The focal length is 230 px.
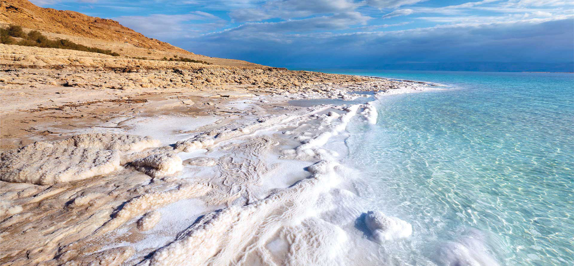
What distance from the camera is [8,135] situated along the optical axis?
14.2ft

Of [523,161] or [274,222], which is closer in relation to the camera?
[274,222]

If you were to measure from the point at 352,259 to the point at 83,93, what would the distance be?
33.2 feet

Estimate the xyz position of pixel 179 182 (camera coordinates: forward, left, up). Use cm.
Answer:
(337, 156, -72)

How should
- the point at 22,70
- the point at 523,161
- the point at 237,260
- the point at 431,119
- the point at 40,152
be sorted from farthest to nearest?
1. the point at 22,70
2. the point at 431,119
3. the point at 523,161
4. the point at 40,152
5. the point at 237,260

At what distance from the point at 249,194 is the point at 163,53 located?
38.6 m

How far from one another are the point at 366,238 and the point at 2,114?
27.0ft

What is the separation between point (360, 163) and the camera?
15.5ft

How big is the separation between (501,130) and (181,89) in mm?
12504

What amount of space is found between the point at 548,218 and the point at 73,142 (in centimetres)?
736

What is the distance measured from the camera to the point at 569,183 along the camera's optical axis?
4.19 meters

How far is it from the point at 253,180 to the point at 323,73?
2940 centimetres

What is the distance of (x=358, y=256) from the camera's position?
2500mm

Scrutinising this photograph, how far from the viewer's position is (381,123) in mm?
8086

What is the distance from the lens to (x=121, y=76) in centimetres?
1214

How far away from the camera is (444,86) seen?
24.2 metres

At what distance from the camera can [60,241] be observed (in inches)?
86.7

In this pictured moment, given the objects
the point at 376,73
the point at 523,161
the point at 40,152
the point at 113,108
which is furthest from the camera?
the point at 376,73

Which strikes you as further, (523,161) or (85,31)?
(85,31)

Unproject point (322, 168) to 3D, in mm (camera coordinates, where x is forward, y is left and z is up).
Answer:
(4195, -640, -640)

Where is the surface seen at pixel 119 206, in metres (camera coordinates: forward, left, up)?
(2.77, 2.00, -0.88)

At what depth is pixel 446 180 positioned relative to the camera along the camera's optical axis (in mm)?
4168

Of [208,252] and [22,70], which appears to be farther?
[22,70]
